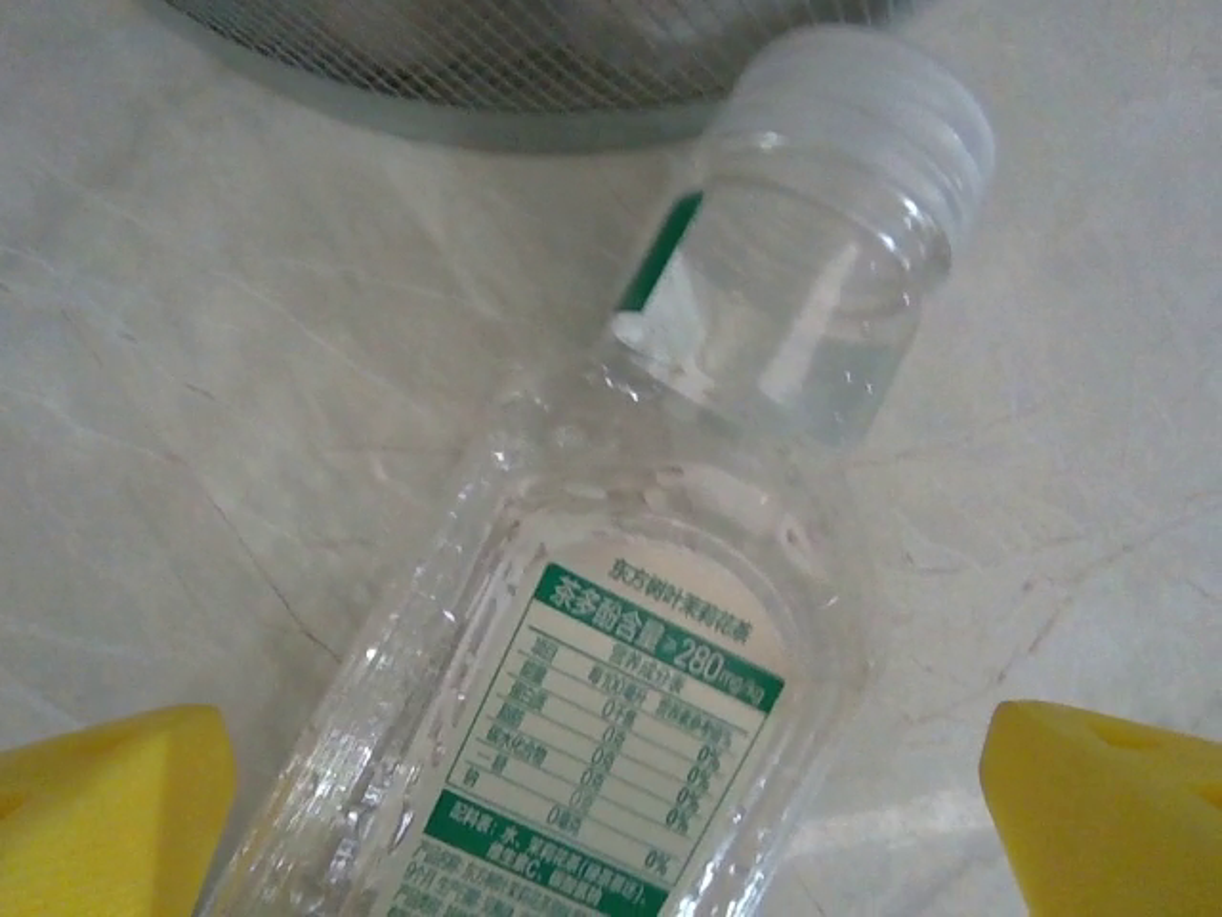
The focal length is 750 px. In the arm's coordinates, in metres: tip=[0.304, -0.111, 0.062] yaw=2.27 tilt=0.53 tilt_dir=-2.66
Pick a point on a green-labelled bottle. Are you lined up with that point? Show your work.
Green-labelled bottle: pixel (631, 669)
Going straight down, the gripper lands at: (574, 669)
Gap right in the image ≈ 0.010 m
Gap up in the image ≈ -0.001 m
Image right, in the arm's axes = (cos(yaw), sin(yaw)) = (cos(2.27), sin(2.27)) = (-0.644, 0.765)
Image up, in the arm's axes = (-sin(yaw), cos(yaw)) = (-0.765, -0.644)
Move = gap right · image right + gap up · image up = 0.010 · (-0.644, 0.765) + (-0.001) · (-0.765, -0.644) = (-0.006, 0.008) m
Target = tip + move = (0.304, -0.111) + (-0.006, 0.008) = (0.298, -0.103) m
Length of the move = √((-0.006)² + 0.008²) = 0.010 m
Lined up (within 0.02 m)? 0.010 < 0.02, so yes
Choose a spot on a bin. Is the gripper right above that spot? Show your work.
Bin: pixel (382, 48)
Going straight down, the gripper lands at: (574, 669)
Gap right in the image ≈ -0.030 m
Gap up in the image ≈ 0.097 m
Image right, in the arm's axes = (cos(yaw), sin(yaw)) = (cos(2.27), sin(2.27)) = (-0.644, 0.765)
Image up, in the arm's axes = (-sin(yaw), cos(yaw)) = (-0.765, -0.644)
Move = gap right · image right + gap up · image up = -0.030 · (-0.644, 0.765) + 0.097 · (-0.765, -0.644) = (-0.055, -0.085) m
Target = tip + move = (0.304, -0.111) + (-0.055, -0.085) = (0.249, -0.196) m
Length of the move = √((-0.055)² + (-0.085)²) = 0.101 m
Lined up (within 0.02 m)? 0.101 ≥ 0.02, so no
